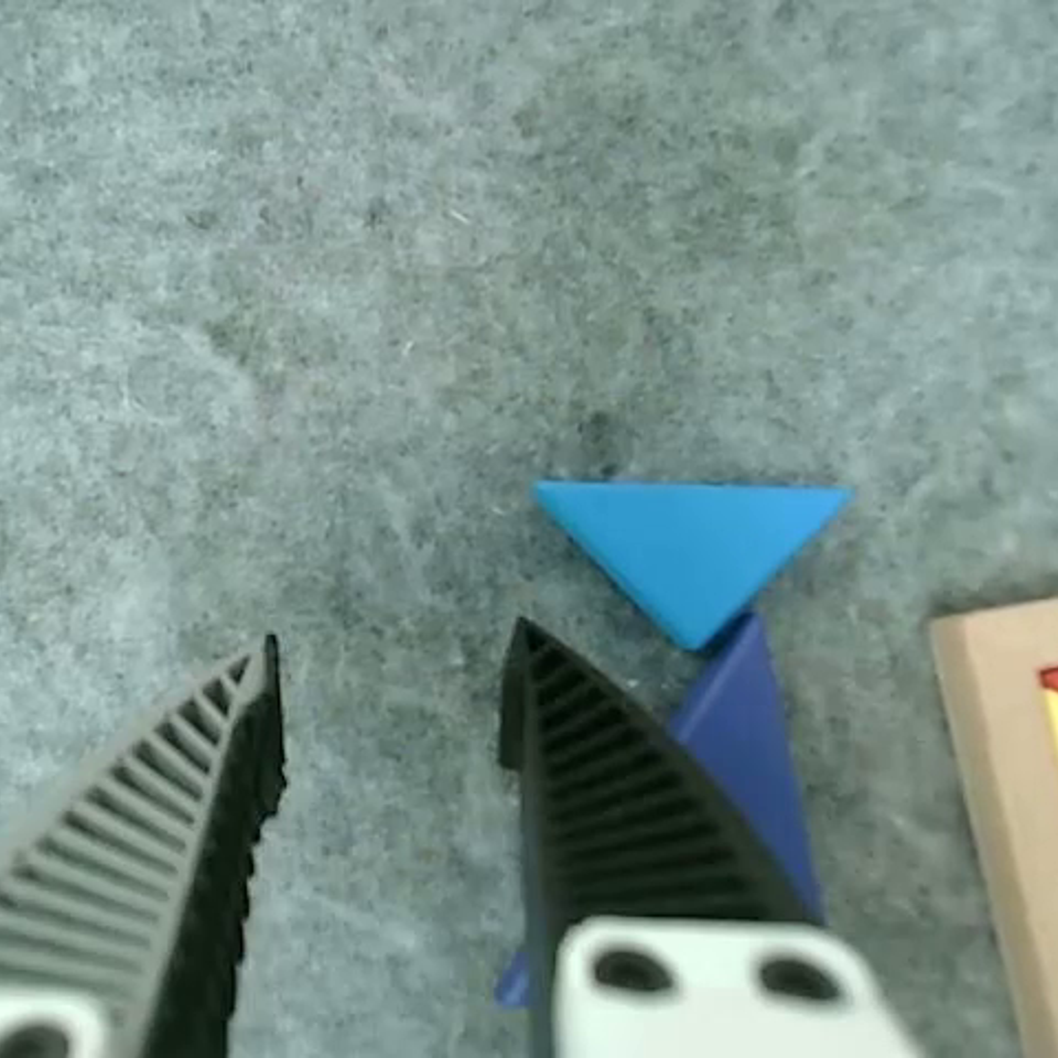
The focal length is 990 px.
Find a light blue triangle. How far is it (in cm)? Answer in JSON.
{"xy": [695, 541], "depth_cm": 14.8}
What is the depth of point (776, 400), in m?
0.16
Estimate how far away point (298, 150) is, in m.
0.17
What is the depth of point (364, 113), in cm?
16.9
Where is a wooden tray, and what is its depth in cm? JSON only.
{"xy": [992, 752], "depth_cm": 14.5}
